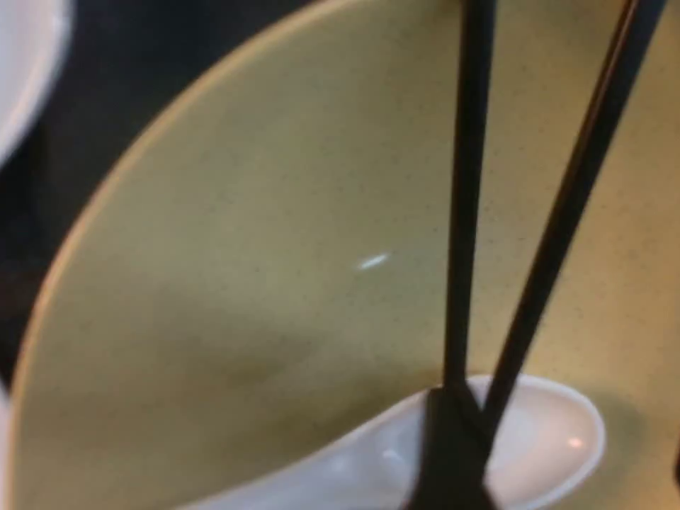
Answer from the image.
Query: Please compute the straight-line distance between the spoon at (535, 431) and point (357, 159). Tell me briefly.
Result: Around 98 mm.
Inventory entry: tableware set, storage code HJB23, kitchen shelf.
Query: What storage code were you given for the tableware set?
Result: The storage code for the tableware set is HJB23.
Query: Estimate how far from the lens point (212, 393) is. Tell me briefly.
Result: Approximately 179 mm.
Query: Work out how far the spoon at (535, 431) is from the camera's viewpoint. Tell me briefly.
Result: Depth: 192 mm.
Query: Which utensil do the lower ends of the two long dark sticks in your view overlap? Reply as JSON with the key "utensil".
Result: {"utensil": "spoon"}
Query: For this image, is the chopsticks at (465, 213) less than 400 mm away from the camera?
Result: yes
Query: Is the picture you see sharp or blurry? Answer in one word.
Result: Blurry
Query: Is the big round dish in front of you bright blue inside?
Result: No, the inside of the big round dish is a dull yellow.
